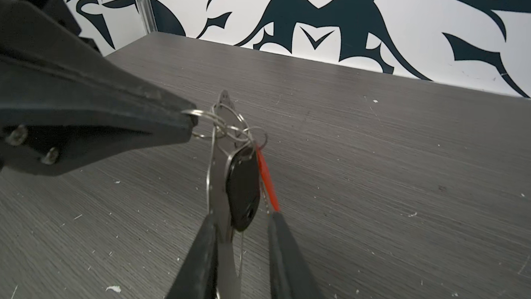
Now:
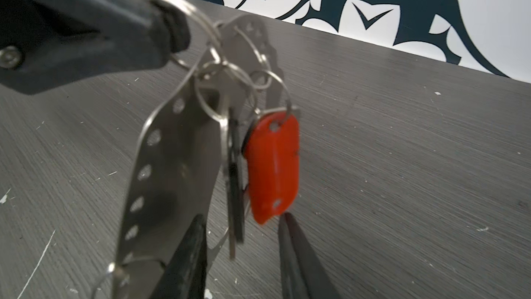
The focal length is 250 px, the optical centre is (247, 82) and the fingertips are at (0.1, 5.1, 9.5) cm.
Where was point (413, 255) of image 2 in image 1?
[358, 247]
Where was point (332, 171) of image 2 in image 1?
[289, 183]
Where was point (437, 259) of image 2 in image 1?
[378, 247]
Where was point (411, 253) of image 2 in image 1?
[357, 245]
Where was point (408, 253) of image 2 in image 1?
[354, 246]
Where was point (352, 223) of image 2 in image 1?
[307, 227]
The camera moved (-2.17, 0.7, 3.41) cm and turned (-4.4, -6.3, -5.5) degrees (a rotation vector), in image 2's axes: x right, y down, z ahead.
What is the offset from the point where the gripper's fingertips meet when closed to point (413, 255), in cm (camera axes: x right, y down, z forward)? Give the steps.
Same point in image 1: (358, 247)
Lens distortion: small
With the camera's turn undone = (358, 247) rotated by (4.4, 6.3, 5.5) degrees = (370, 239)
Parallax in x = 370 - 413 = -43 px
Pixels from centre = 370 - 247 = 123 px
Depth = (focal length * move right - pixels from centre * move ahead) / parallax = (250 * (-2.17) - 123 * 3.41) / (-43) = (-542.5 - 419.43) / (-43) = -961.93 / (-43) = 22.4 cm
Right of the camera ~ 15.0 cm
Down from the camera ~ 14.6 cm
From the fingertips = (right, down, depth) - fingertips = (15.0, 14.6, 22.4) - (0.1, 5.1, 9.5) = (14.9, 9.5, 12.9) cm
Between the fingers? no
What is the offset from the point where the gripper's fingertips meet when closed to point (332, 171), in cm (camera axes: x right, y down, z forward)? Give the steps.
Same point in image 1: (289, 183)
Lens distortion: small
With the camera's turn undone = (289, 183) rotated by (4.4, 6.3, 5.5) degrees = (307, 168)
Parallax in x = 307 - 332 = -25 px
Pixels from centre = 307 - 247 = 60 px
Depth = (focal length * move right - pixels from centre * move ahead) / parallax = (250 * (-2.17) - 60 * 3.41) / (-25) = (-542.5 - 204.6) / (-25) = -747.1 / (-25) = 29.9 cm
Right of the camera ~ 10.2 cm
Down from the camera ~ 10.0 cm
From the fingertips = (right, down, depth) - fingertips = (10.2, 10.0, 29.9) - (0.1, 5.1, 9.5) = (10.1, 4.9, 20.4) cm
Between the fingers? no
